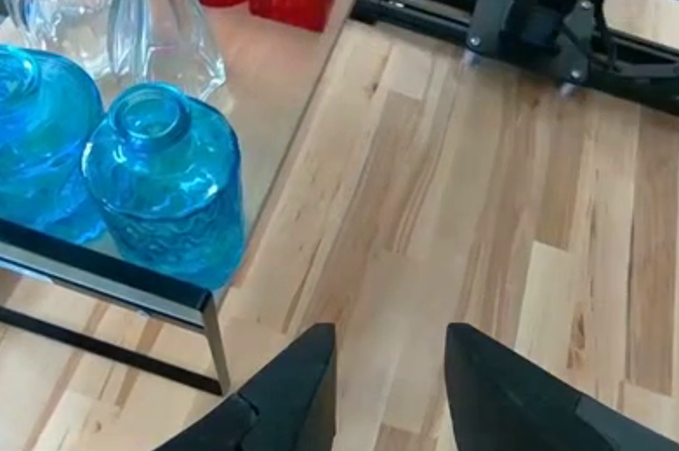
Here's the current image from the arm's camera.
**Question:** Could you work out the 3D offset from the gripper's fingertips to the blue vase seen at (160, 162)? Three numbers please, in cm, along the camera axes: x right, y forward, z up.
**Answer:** (-7.9, 9.8, 5.2)

